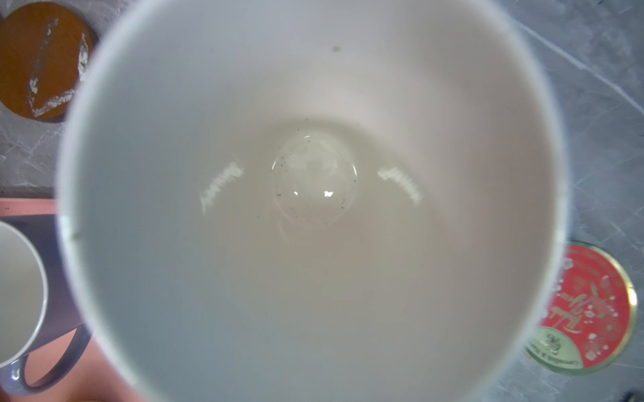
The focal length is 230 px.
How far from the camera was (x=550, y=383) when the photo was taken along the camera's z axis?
0.697ft

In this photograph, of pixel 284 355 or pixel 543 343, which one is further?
pixel 543 343

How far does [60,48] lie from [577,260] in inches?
19.39

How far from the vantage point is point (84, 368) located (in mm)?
223

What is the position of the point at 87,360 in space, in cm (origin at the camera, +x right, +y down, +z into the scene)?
(-22.5, 15.4, 22.3)

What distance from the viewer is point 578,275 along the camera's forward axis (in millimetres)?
176

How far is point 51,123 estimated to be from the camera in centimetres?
23.0

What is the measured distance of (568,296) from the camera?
0.580ft

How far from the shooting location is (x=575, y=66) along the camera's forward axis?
218 millimetres

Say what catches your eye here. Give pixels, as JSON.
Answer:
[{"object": "blue cup", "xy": [314, 191]}]

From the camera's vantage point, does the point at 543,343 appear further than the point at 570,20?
No

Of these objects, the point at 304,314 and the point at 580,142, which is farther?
the point at 580,142

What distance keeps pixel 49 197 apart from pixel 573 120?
526 millimetres

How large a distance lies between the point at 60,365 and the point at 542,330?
383 millimetres

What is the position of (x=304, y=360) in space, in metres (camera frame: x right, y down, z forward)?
(-0.003, 0.047, 0.068)

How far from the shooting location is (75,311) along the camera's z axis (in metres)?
0.16

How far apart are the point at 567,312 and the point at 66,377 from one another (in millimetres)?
454

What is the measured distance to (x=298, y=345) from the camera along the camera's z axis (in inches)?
2.91
